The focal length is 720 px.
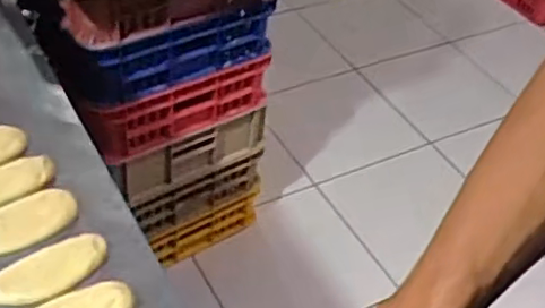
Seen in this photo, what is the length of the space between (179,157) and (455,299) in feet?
3.723

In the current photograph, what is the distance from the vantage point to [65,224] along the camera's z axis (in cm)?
72.3

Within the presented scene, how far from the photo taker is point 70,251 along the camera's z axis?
68.3 centimetres

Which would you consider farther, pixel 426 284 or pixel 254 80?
pixel 254 80

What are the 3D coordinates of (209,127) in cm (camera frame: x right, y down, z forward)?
(-13.0, -5.5, 149.7)

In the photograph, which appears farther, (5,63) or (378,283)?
(378,283)

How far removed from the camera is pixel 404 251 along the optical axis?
184.4 cm

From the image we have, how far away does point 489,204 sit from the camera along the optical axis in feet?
1.403

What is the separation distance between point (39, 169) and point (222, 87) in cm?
72.1

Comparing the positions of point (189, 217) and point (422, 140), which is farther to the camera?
point (422, 140)

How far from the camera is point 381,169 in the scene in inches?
79.80

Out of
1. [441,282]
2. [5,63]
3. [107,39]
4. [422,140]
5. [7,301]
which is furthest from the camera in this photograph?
[422,140]

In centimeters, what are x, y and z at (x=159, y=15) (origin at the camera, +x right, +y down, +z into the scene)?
(-19.4, -23.9, 124.6)

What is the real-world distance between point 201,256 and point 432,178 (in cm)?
71.7

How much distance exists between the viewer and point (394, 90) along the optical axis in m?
2.400

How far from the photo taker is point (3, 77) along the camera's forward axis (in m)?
0.900

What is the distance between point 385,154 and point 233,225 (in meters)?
0.551

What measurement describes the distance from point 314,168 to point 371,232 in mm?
250

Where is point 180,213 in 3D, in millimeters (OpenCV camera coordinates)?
(-206, 133, 1609)

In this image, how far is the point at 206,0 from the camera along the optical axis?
126.4 centimetres

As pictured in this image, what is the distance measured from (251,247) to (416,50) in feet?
3.596

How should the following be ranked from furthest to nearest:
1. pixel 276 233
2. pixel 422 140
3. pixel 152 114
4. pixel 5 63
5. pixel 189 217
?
pixel 422 140, pixel 276 233, pixel 189 217, pixel 152 114, pixel 5 63

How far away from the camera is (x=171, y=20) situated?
1.260 metres
